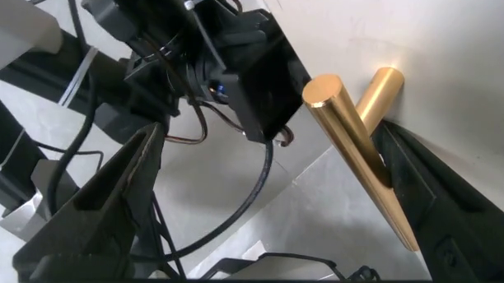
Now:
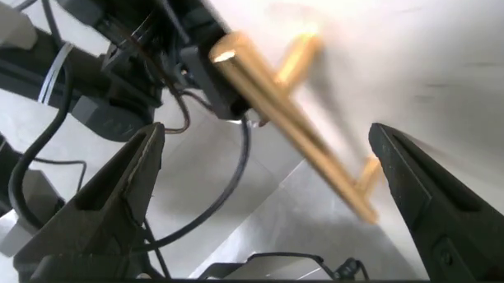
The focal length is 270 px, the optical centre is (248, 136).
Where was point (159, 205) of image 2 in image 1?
[172, 196]
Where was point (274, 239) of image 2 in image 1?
[285, 237]
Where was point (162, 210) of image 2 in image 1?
[175, 200]
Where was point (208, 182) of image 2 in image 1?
[221, 175]
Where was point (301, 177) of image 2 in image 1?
[315, 174]
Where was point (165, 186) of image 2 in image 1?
[178, 177]
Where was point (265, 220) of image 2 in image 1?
[276, 216]
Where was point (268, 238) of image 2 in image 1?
[278, 235]
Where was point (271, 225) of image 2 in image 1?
[282, 222]
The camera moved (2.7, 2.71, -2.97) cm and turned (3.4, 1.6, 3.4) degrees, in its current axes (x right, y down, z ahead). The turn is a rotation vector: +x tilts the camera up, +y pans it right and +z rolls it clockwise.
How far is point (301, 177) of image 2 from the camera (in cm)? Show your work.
In image 1: (315, 174)
Lens distortion: small
With the camera's turn undone = (315, 174) rotated by (-3.4, -1.6, -3.4) degrees = (310, 186)
Disparity in x = 310 - 301 = 9 px, too small to triangulate
Estimated depth ≈ 89.2 cm
